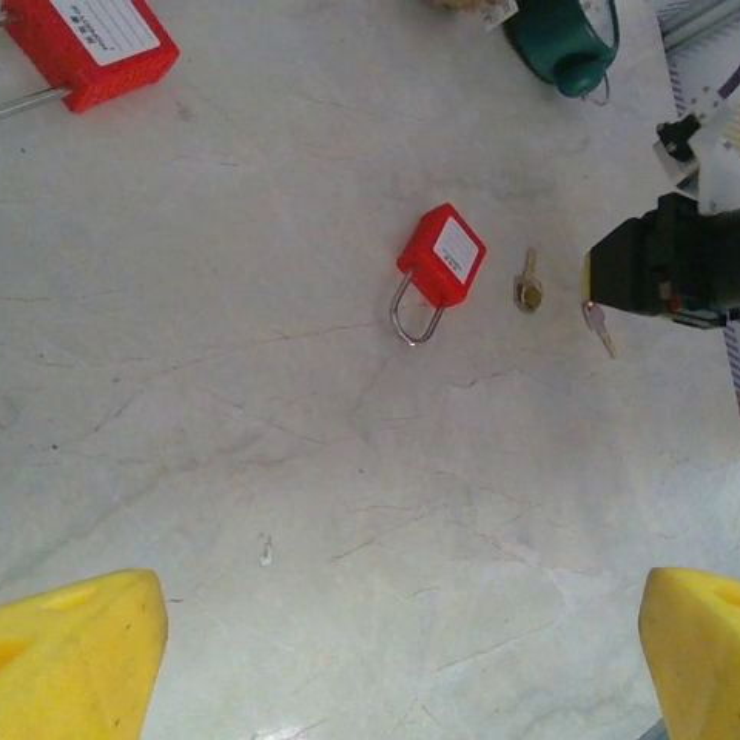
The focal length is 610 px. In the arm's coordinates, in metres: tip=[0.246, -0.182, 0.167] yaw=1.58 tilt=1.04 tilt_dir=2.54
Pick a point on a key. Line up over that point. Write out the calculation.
Key: at (526, 285)
Spot straight below the gripper: (80, 589)
Offset right in the picture ≈ 0.247 m
Offset up in the picture ≈ 0.188 m
Picture right, in the arm's axes = (cos(yaw), sin(yaw)) = (cos(1.58), sin(1.58)) = (-0.009, 1.000)
Picture up, in the arm's axes = (-sin(yaw), cos(yaw)) = (-1.000, -0.009)
Move = offset right × picture right + offset up × picture up = 0.247 × (-0.009, 1.000) + 0.188 × (-1.000, -0.009) = (-0.190, 0.245) m
New position = tip + move = (0.246, -0.182) + (-0.190, 0.245) = (0.056, 0.063) m
Distance to move = √((-0.190)² + 0.245²) = 0.310 m
Lined up to begin with (within 0.02 m)? 0.310 ≥ 0.02, so no
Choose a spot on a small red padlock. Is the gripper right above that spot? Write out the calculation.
Small red padlock: at (441, 258)
Spot straight below the gripper: (80, 589)
Offset right in the picture ≈ 0.146 m
Offset up in the picture ≈ 0.165 m
Picture right, in the arm's axes = (cos(yaw), sin(yaw)) = (cos(1.58), sin(1.58)) = (-0.009, 1.000)
Picture up, in the arm's axes = (-sin(yaw), cos(yaw)) = (-1.000, -0.009)
Move = offset right × picture right + offset up × picture up = 0.146 × (-0.009, 1.000) + 0.165 × (-1.000, -0.009) = (-0.166, 0.145) m
New position = tip + move = (0.246, -0.182) + (-0.166, 0.145) = (0.080, -0.037) m
Distance to move = √((-0.166)² + 0.145²) = 0.220 m
Lined up (within 0.02 m)? 0.220 ≥ 0.02, so no
